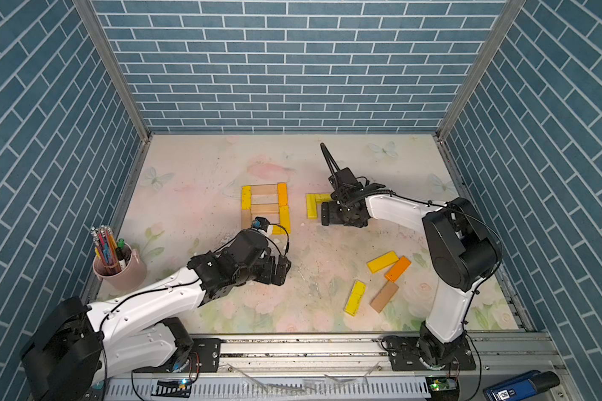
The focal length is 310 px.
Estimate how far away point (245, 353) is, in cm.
76.4
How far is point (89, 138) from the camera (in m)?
0.925
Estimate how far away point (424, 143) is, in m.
1.217
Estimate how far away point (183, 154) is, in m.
1.180
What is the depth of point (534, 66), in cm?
82.4
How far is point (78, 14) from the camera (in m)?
0.872
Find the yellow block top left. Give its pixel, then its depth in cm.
(246, 191), 105.2 cm
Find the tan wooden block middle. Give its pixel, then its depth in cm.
(245, 214), 99.6 cm
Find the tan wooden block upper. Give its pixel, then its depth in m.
(256, 190), 1.056 m
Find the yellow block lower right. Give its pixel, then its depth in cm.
(352, 302), 82.7 cm
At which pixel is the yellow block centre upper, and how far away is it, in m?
(284, 214), 0.994 m
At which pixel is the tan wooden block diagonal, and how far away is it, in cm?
(255, 207), 100.8 cm
